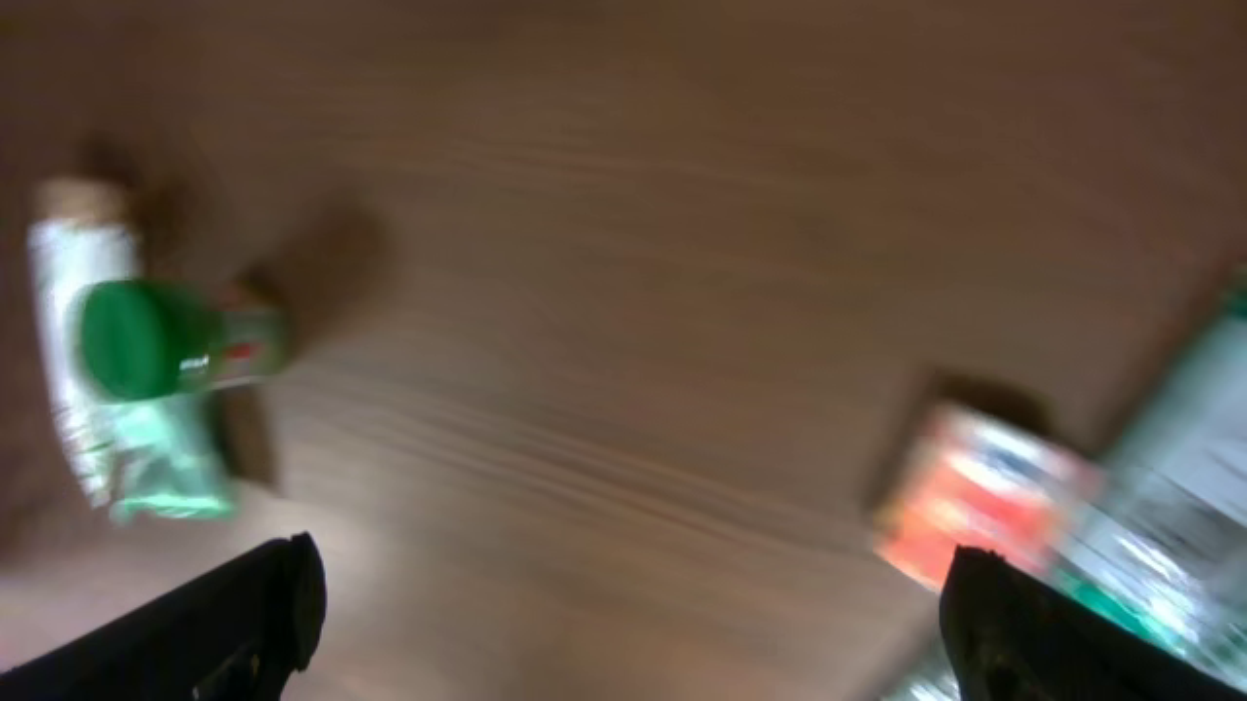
1. In the real world, how wide is the green-lidded plastic bottle? [cm]
5.7cm
2. Depth reading at the green-lidded plastic bottle? [cm]
33.2cm
